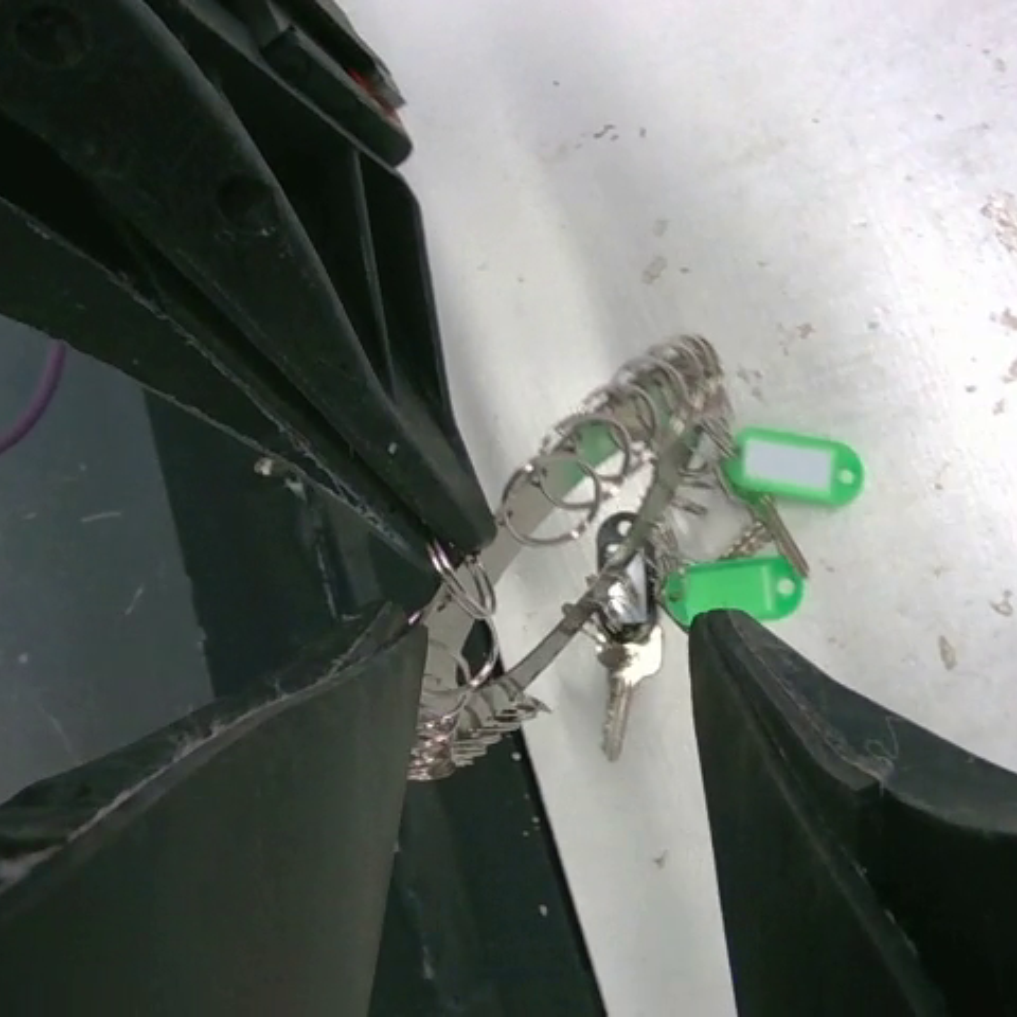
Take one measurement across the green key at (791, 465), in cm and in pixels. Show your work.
Physical size ≈ 4.5 cm
Opposite edges: (732, 457), (862, 475)
Apparent size = sqrt((862 - 732)^2 + (475 - 457)^2) = 131 px
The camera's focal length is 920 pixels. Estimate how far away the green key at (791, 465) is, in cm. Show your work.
Distance = focal length * physical size / apparent size = 920 * 4.5 / 131 = 31.6 cm
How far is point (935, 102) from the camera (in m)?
0.322
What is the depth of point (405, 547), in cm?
17.7
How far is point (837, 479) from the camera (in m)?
0.320
